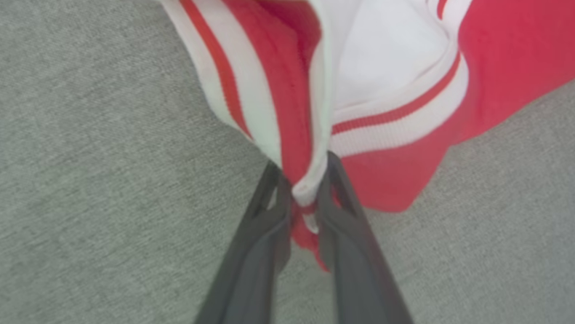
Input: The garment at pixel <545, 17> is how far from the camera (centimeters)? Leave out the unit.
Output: 14.5
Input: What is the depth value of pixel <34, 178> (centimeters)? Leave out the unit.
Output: 13.6
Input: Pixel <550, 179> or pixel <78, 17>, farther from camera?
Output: pixel <550, 179>
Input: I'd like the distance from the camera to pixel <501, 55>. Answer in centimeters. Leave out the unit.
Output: 14.4
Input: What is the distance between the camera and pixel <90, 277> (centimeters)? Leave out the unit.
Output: 13.8
